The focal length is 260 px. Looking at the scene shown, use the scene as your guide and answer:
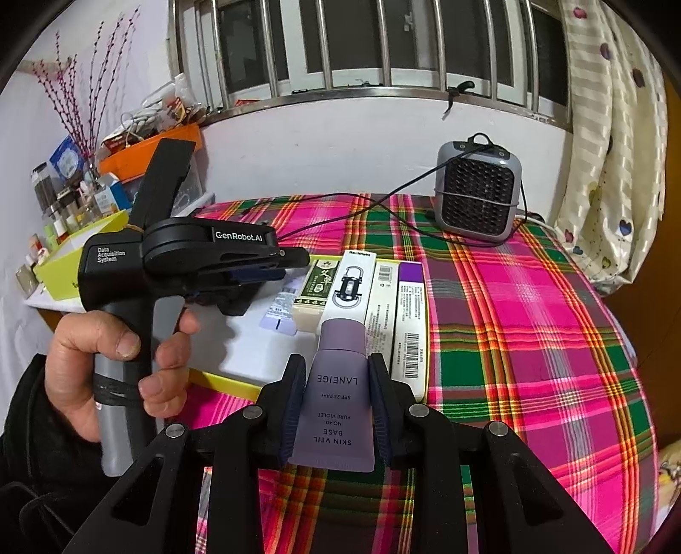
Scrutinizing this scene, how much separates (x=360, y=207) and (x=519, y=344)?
33.4cm

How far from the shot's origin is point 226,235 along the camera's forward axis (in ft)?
0.440

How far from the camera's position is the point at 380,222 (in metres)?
0.389

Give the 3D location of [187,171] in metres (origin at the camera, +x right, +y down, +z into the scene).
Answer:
(-0.098, -0.078, 0.136)

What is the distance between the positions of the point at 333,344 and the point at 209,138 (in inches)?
29.13

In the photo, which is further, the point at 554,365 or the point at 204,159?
the point at 204,159

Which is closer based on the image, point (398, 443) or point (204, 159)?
point (398, 443)

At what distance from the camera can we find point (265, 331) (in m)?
0.236

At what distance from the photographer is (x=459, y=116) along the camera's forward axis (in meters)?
0.490

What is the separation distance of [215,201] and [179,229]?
71.0 cm

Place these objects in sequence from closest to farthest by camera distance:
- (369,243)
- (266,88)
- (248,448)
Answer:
(248,448) < (369,243) < (266,88)

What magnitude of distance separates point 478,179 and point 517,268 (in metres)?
0.124

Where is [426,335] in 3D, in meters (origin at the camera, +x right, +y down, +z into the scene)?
(0.062, 0.029, 0.176)

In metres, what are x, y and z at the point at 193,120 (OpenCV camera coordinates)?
(-0.375, -0.444, 0.492)

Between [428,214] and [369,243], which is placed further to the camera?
[428,214]

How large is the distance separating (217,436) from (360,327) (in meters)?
0.079

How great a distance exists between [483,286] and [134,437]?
1.090 feet

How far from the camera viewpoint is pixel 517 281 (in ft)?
0.860

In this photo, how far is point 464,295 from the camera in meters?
0.253

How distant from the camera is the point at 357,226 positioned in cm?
38.2

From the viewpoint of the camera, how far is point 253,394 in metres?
0.170

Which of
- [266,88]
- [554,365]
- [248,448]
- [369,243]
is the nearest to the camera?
[248,448]

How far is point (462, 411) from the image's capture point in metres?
0.163
